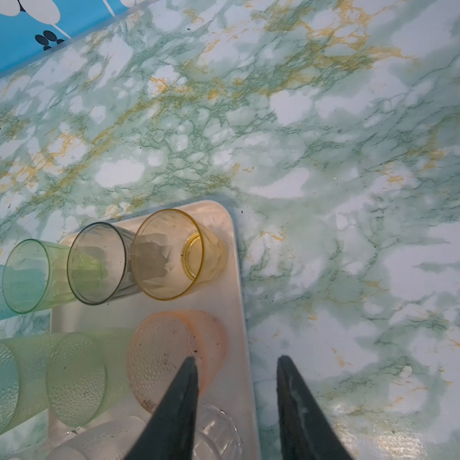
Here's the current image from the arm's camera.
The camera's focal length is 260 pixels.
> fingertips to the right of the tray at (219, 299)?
yes
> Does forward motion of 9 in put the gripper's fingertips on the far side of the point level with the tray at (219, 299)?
yes
